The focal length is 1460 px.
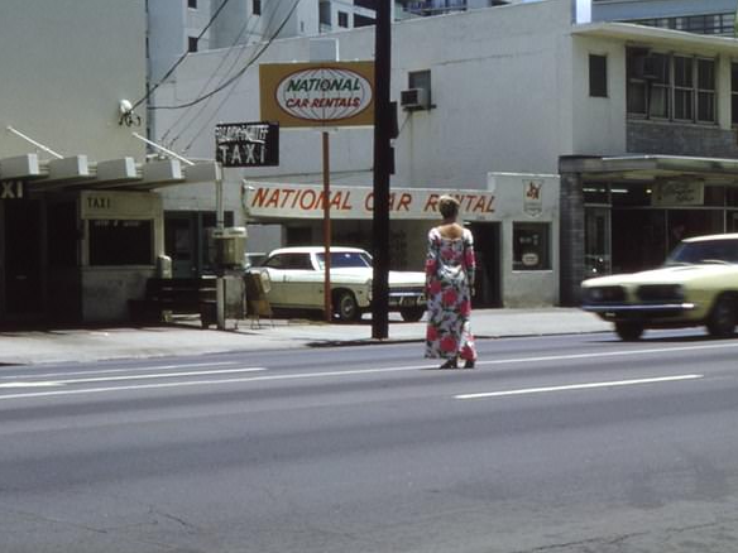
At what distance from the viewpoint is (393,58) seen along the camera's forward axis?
4191 cm

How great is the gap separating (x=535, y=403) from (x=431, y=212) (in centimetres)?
2292

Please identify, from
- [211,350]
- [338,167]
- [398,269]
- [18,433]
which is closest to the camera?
[18,433]

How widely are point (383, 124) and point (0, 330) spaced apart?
314 inches

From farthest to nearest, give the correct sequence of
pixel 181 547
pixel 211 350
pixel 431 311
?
pixel 211 350 > pixel 431 311 > pixel 181 547

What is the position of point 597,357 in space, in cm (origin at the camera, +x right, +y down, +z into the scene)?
(282, 101, 1797)

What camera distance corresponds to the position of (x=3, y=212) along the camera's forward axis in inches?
1122

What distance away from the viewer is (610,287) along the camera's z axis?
2142 cm

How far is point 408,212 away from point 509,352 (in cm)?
1539

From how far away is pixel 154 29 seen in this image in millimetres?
76483

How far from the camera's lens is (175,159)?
91.5 feet

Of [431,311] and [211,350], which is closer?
[431,311]

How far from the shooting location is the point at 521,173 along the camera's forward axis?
38.0 m

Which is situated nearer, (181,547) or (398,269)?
(181,547)

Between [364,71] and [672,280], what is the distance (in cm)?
903

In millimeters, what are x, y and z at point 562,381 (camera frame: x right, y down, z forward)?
(1936, 1054, 14548)

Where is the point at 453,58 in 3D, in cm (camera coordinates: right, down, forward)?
(232, -603, 4036)

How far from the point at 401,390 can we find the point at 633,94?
1045 inches

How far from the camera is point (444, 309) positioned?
15826 mm

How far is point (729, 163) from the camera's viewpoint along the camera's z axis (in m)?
38.1

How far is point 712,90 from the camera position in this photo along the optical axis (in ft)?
134

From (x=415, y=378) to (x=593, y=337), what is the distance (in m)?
9.06

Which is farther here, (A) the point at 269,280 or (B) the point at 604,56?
(B) the point at 604,56
